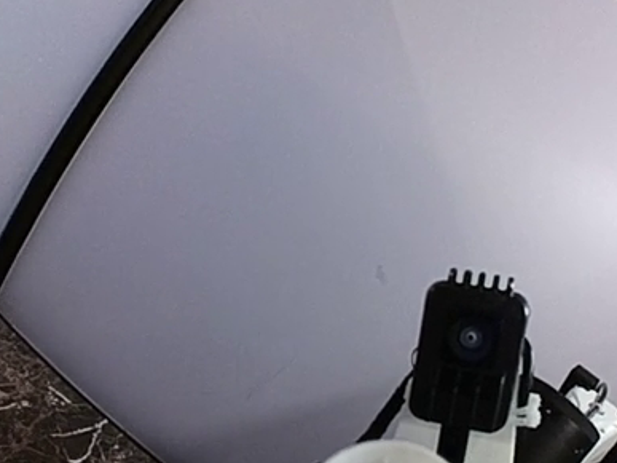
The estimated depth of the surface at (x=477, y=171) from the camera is 711 millimetres.
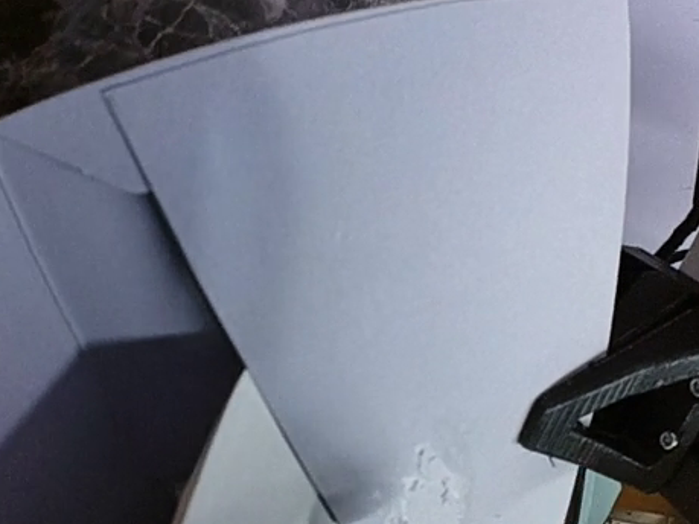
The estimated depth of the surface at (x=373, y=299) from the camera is 83 millimetres.
